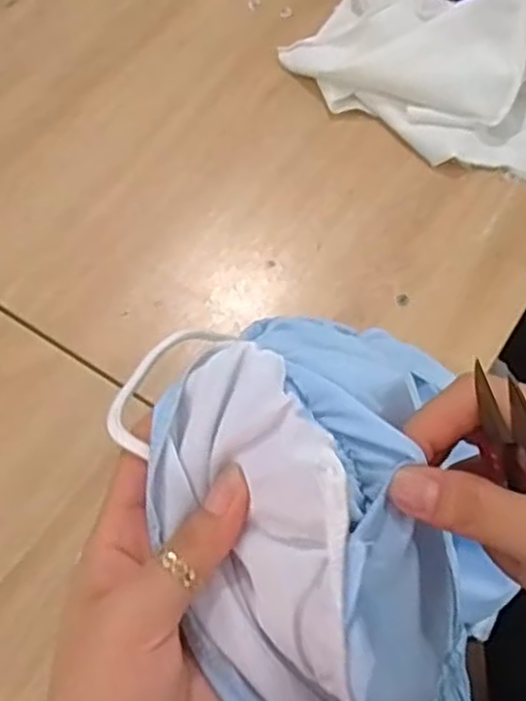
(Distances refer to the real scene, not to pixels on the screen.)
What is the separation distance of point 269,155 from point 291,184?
30mm

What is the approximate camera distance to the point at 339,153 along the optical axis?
0.527 m

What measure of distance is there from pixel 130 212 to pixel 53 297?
0.079 metres

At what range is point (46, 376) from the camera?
1.556 feet

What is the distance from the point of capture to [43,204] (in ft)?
1.723

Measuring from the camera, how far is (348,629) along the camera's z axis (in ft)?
0.735

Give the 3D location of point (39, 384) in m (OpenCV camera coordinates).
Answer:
(-0.136, 0.021, 0.473)

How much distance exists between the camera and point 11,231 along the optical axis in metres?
0.517

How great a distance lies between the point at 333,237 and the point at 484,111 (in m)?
0.145

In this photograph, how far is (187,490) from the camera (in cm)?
25.6

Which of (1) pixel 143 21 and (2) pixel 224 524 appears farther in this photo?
(1) pixel 143 21

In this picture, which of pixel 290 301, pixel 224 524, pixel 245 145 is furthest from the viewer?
pixel 245 145

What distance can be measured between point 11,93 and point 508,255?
0.379 metres

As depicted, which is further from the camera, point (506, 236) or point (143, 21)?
point (143, 21)

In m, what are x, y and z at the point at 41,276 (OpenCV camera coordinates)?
(-0.144, -0.049, 0.502)

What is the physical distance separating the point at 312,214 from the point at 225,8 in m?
0.210

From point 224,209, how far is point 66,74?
0.167 metres

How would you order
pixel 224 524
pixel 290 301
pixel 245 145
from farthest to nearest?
pixel 245 145
pixel 290 301
pixel 224 524

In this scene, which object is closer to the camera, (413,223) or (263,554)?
(263,554)

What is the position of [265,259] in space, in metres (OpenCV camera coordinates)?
(0.003, -0.061, 0.497)

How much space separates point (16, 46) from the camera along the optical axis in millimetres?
575

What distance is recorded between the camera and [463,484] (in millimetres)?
228

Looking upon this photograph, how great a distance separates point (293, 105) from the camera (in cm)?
54.9
